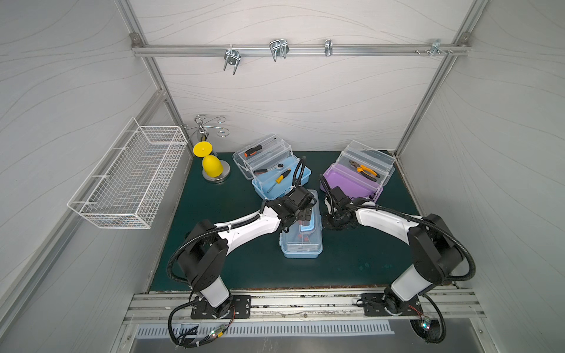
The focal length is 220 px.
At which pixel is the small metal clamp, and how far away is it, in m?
(328, 50), 0.798 m
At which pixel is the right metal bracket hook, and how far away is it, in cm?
(436, 47), 78.5 cm
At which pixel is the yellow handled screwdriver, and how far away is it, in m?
(279, 179), 1.091 m
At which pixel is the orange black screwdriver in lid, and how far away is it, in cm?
(252, 151), 103.0 cm
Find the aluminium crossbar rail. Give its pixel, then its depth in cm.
(137, 49), 77.8 cm
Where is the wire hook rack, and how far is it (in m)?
(201, 128), 0.917 m
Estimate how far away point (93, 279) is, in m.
0.605
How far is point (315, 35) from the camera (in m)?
0.801
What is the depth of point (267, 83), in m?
0.941
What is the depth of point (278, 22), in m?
0.770
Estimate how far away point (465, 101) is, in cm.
82.8
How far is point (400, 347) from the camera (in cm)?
111.4
